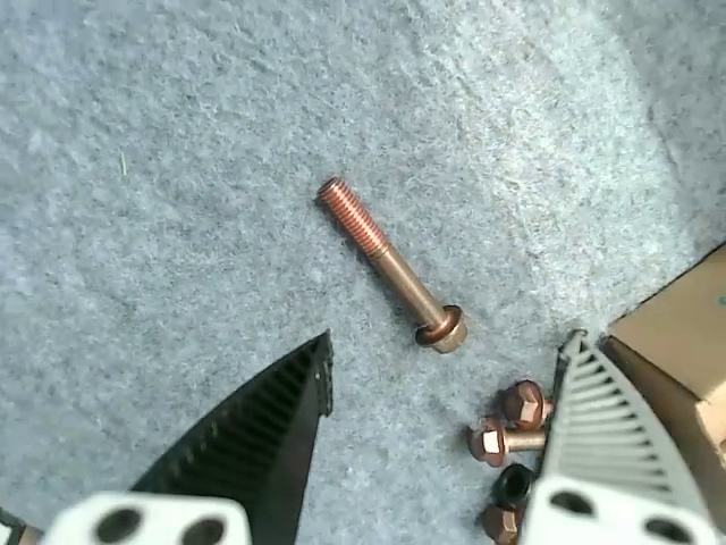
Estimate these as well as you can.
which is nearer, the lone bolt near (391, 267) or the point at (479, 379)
the lone bolt near (391, 267)
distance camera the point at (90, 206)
160 mm
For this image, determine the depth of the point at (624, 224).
198 mm
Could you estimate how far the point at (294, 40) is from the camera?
155 mm
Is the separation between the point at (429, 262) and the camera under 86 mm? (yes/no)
no
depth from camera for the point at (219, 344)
183 mm
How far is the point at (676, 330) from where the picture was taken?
192 mm
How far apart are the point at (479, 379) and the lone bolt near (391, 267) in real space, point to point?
68 mm
